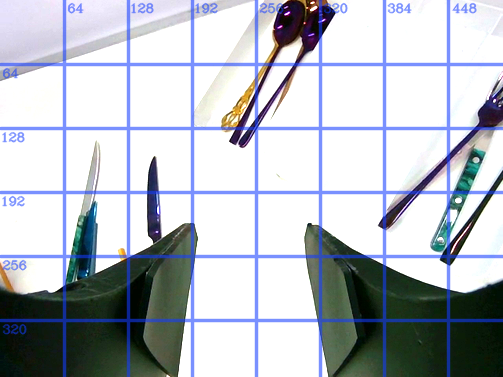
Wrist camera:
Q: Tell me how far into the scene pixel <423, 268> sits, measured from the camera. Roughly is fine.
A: Roughly 32 centimetres
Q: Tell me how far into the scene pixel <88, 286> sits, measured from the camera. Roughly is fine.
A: Roughly 7 centimetres
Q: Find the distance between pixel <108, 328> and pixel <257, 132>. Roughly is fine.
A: Roughly 36 centimetres
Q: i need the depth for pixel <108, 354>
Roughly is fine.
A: Roughly 6 centimetres
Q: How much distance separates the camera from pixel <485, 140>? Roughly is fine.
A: Roughly 32 centimetres
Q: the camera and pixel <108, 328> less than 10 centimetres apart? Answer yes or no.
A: Yes
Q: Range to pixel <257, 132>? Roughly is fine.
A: Roughly 41 centimetres
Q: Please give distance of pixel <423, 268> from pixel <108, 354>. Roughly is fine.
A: Roughly 34 centimetres
